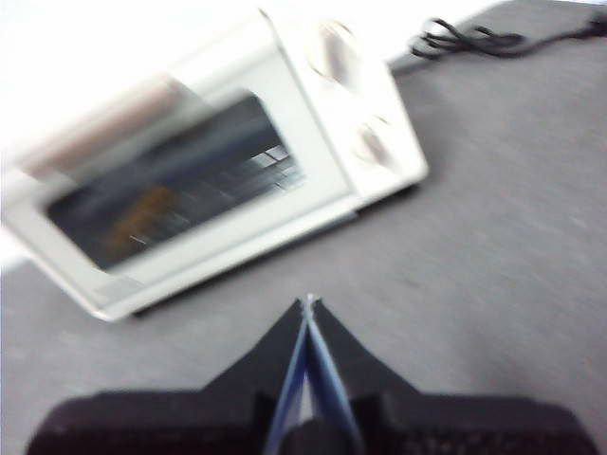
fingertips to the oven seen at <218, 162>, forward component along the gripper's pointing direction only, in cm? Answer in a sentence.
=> The remaining forward travel before the fingers are even with the oven seen at <218, 162> is 23.9 cm.
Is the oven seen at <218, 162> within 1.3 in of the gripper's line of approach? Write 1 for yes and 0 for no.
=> 0
